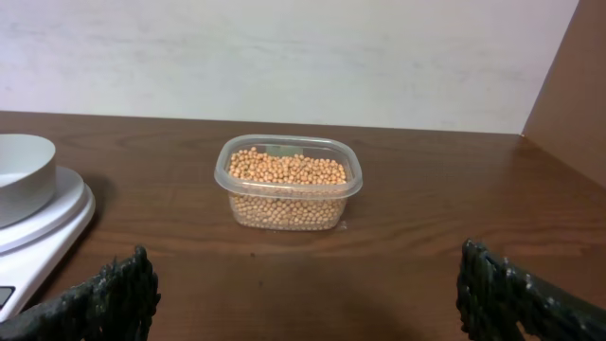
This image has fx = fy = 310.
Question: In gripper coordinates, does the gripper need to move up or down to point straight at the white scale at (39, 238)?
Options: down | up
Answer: down

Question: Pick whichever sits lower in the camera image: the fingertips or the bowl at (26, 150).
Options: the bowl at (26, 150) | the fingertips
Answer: the fingertips

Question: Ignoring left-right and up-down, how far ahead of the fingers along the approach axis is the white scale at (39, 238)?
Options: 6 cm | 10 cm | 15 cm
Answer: 15 cm

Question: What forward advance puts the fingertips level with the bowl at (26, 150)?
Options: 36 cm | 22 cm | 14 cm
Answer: 22 cm

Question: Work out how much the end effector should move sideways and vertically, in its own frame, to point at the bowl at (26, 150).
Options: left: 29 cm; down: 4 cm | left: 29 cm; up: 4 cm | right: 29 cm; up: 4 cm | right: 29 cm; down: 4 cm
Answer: left: 29 cm; down: 4 cm

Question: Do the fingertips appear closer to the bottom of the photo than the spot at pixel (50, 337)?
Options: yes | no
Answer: no

